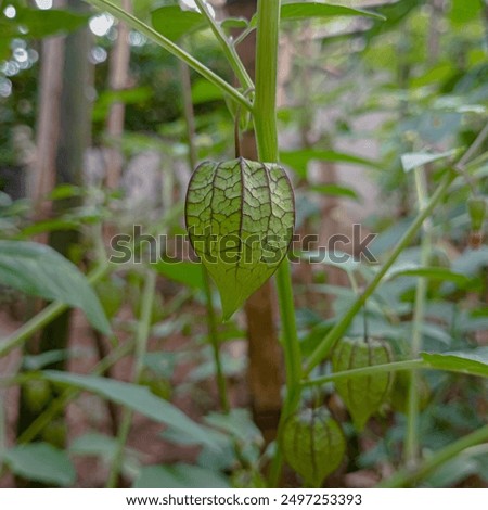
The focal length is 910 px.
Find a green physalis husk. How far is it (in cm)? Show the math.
Position in the image: (240, 225)
Edge pixels: (227, 318), (240, 157)
Apparent size = sqrt((240 - 227)^2 + (318 - 157)^2) = 162 px
Actual size: about 3.2 cm
Distance = focal length * actual size / apparent size = 910 * 3.2 / 162 = 18.0 cm
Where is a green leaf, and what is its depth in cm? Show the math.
Position in the image: (133, 400)
Edge pixels: (47, 370), (216, 446)
Apparent size = sqrt((216 - 47)^2 + (446 - 370)^2) = 185 px
Actual size: about 4.5 cm
Distance = focal length * actual size / apparent size = 910 * 4.5 / 185 = 22.1 cm
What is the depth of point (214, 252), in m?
0.181
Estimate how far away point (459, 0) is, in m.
0.292
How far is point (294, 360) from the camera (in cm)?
20.8
